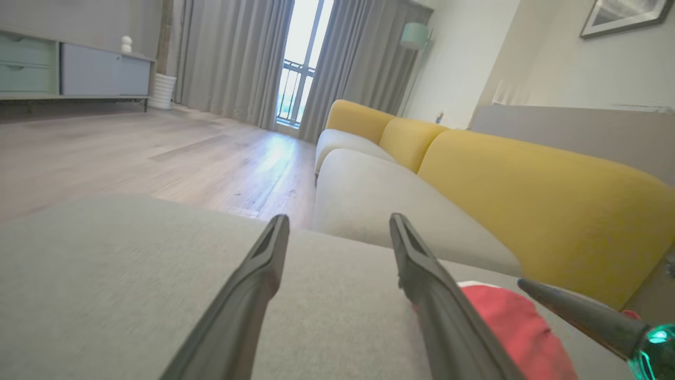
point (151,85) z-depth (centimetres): 235.8
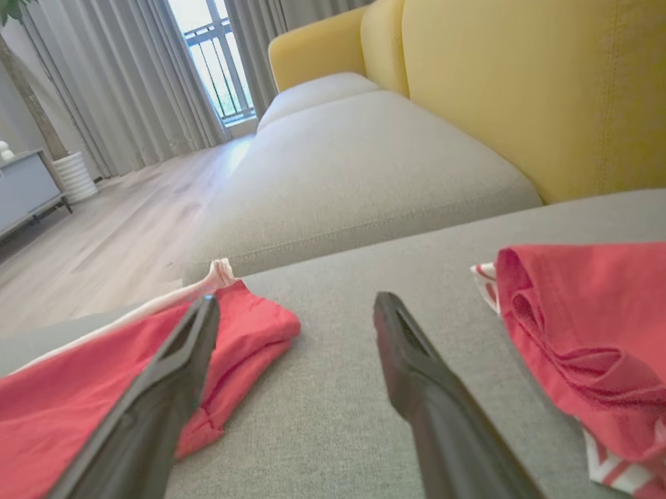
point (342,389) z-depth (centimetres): 23.3
